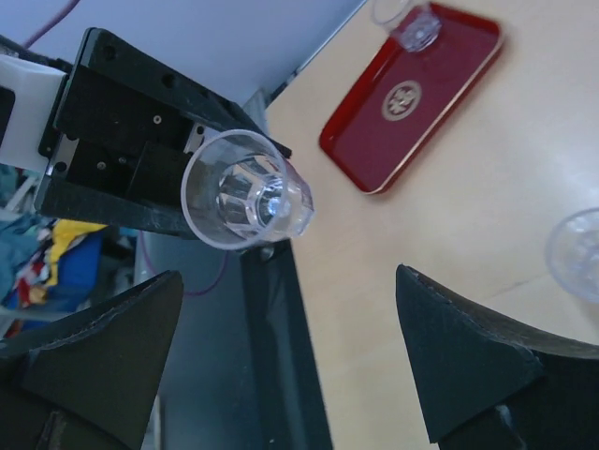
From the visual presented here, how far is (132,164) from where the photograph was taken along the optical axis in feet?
0.771

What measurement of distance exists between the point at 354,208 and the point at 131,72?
0.336 metres

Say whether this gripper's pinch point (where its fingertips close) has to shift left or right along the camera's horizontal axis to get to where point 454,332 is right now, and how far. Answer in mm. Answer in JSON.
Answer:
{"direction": "right", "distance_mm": 43}

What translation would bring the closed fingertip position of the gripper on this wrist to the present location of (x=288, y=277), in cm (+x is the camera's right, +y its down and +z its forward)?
(-1.3, 5.5, 39.6)

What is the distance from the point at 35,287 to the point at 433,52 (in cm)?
240.8

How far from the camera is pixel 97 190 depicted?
218 mm

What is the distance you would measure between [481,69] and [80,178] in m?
0.390

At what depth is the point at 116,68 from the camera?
0.655ft

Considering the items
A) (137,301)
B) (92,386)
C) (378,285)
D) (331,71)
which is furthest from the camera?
(331,71)

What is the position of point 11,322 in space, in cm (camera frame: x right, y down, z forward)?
(-167.2, 54.3, 211.0)

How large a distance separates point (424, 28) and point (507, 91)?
144mm

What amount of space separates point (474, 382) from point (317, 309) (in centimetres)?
41.6

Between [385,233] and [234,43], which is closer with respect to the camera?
[385,233]

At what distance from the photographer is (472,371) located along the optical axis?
0.082m

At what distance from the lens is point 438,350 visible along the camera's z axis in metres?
0.103

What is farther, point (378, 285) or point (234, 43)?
point (234, 43)

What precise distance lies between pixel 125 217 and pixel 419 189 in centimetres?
31.8

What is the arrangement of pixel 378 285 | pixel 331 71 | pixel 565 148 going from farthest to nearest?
pixel 331 71 → pixel 378 285 → pixel 565 148

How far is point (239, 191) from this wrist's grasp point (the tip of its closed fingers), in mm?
91

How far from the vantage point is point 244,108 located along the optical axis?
0.794 m

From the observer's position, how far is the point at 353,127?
0.530 metres

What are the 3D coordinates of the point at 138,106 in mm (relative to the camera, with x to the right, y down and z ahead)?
(-99, -74, 224)

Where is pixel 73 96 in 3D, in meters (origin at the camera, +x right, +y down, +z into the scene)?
(-0.125, -0.072, 0.200)

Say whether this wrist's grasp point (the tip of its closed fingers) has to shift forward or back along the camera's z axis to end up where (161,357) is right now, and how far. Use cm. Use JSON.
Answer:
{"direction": "back", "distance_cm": 2.5}

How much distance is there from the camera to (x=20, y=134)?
203mm

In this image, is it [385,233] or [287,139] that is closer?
[385,233]

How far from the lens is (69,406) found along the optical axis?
76mm
